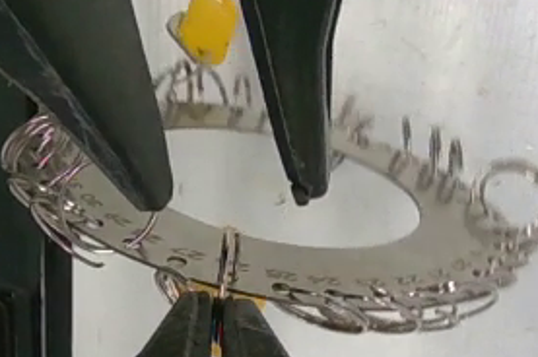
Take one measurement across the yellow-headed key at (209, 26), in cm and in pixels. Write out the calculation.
Actual size ≈ 2.6 cm
Edge pixels: (186, 8), (229, 43)
Size in the image = √((229 − 186)² + (43 − 8)²) = 55 px
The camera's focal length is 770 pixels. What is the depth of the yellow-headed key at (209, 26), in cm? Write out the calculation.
Distance from the camera = focal length × actual size ÷ size in the image = 770 × 2.6 ÷ 55 = 36.4 cm
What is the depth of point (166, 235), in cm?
17.1
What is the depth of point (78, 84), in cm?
11.5
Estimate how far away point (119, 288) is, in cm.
40.7
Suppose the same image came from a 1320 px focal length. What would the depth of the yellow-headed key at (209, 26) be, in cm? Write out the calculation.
Distance from the camera = focal length × actual size ÷ size in the image = 1320 × 2.6 ÷ 55 = 62.4 cm
